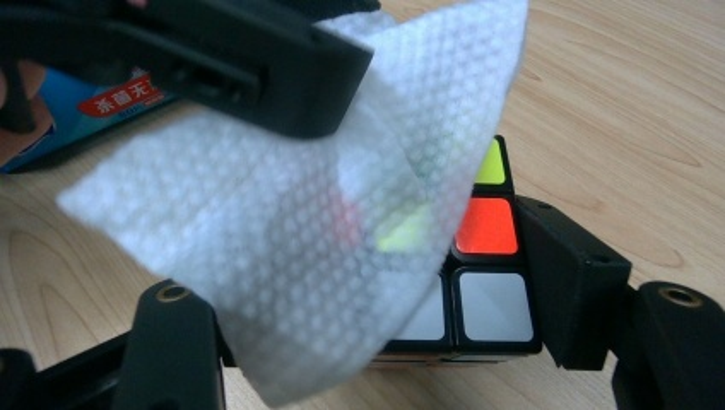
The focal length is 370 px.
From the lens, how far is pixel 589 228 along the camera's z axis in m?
0.18

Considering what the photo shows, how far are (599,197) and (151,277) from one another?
228 millimetres

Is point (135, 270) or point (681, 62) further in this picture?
point (681, 62)

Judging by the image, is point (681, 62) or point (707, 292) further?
point (681, 62)

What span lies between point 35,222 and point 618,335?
0.824ft

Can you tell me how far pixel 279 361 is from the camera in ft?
0.29

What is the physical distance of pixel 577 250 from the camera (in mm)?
68

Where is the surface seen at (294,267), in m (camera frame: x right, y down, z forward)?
(-0.016, 0.015, 0.089)

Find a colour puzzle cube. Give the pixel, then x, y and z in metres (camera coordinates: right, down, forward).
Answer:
(486,257), at (0.028, 0.012, 0.085)

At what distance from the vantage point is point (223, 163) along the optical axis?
0.277ft

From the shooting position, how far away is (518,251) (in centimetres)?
8.6

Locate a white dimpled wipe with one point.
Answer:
(282, 231)

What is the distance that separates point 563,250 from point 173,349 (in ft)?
0.23

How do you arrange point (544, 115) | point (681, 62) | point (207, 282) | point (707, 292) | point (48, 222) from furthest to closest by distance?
point (681, 62), point (544, 115), point (48, 222), point (707, 292), point (207, 282)

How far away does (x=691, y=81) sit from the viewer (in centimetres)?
23.5

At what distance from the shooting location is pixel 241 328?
0.09m

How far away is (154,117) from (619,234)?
0.27 metres

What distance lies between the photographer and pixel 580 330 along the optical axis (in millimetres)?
68

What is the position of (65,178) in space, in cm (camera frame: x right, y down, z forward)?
(-16.6, -1.5, 20.7)
